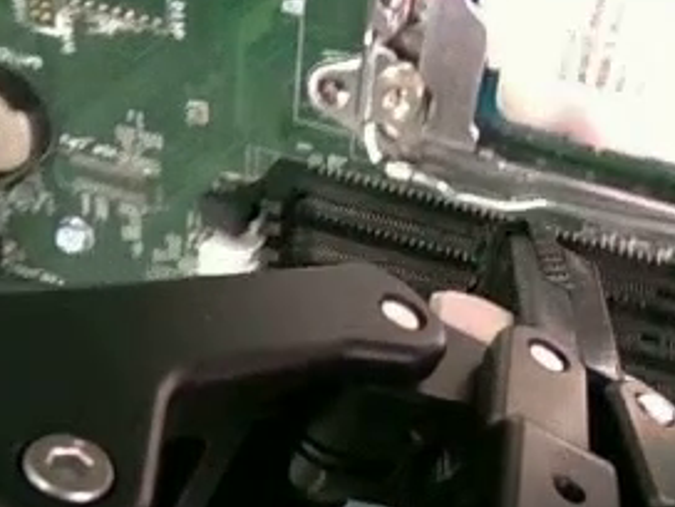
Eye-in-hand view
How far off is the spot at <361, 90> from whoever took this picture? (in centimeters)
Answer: 16.9 cm
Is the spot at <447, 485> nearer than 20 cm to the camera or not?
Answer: Yes
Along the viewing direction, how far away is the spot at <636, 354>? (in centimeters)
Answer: 18.2 cm
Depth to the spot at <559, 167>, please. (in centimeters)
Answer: 16.4 cm
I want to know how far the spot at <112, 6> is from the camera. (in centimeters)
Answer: 18.3 cm
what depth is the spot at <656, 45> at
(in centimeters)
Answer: 14.5 cm
